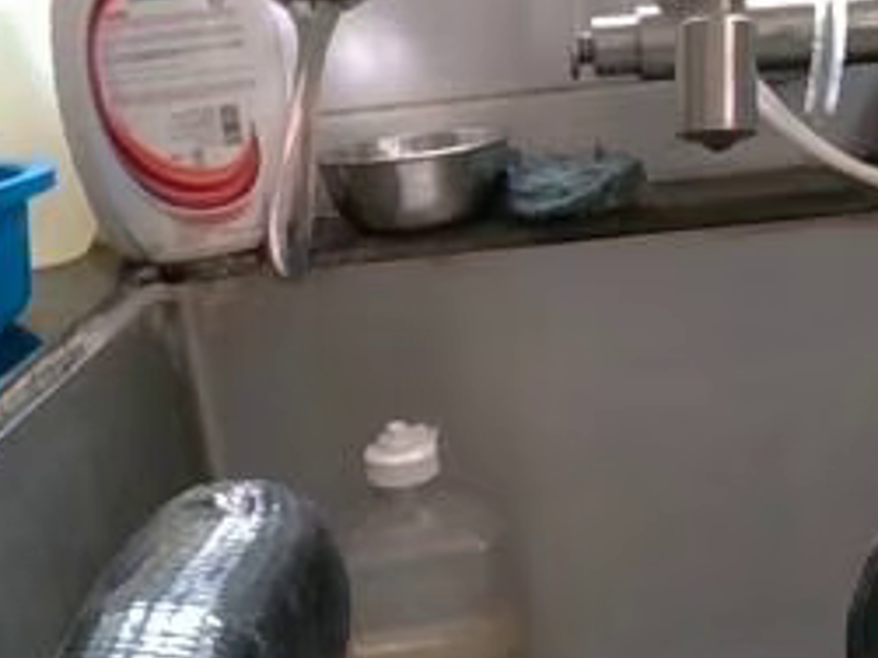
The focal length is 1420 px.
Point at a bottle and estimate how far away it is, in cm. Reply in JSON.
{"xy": [169, 36], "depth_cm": 55.1}
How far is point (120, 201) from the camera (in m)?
0.568
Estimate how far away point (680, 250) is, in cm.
56.6
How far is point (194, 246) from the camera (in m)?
0.570
